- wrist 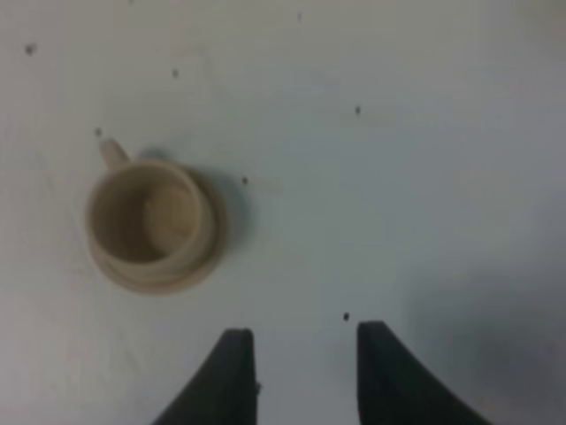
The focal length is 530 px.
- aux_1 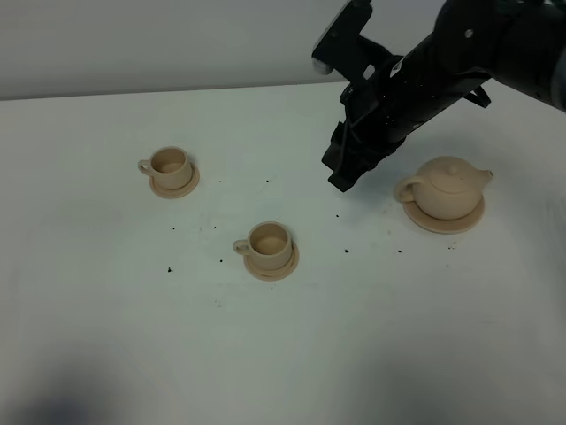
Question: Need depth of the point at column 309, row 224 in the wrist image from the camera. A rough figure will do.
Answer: Approx. 31 centimetres

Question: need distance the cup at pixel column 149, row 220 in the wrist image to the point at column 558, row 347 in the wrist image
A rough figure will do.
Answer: Approx. 23 centimetres

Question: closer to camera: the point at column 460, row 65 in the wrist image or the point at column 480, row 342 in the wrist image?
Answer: The point at column 480, row 342 in the wrist image

